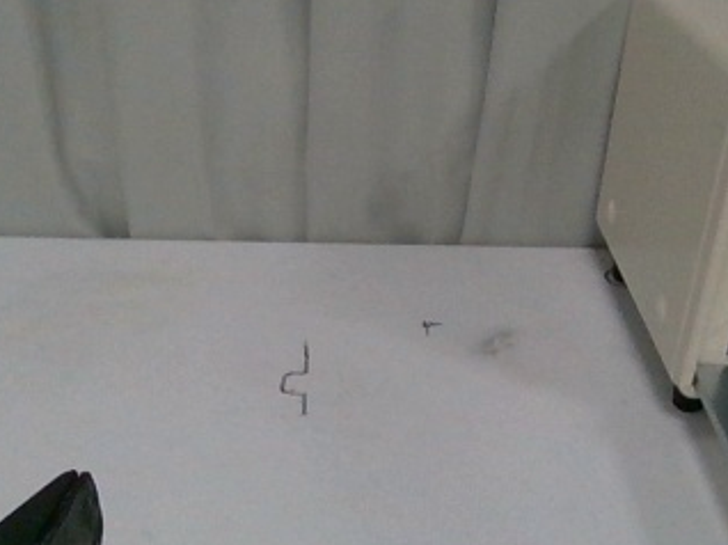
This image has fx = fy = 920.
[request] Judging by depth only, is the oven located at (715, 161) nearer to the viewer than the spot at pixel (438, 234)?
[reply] yes
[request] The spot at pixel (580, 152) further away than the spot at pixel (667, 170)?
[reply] yes
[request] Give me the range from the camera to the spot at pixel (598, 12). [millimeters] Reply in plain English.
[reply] About 572 millimetres from the camera.
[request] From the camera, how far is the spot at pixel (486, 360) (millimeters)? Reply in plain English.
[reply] Roughly 546 millimetres.
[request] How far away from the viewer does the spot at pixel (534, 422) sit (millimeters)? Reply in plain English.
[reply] Its depth is about 500 millimetres.
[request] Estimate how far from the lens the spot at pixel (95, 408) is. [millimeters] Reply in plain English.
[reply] Roughly 503 millimetres.
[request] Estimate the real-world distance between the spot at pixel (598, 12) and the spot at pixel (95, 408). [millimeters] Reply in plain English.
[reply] About 385 millimetres apart.
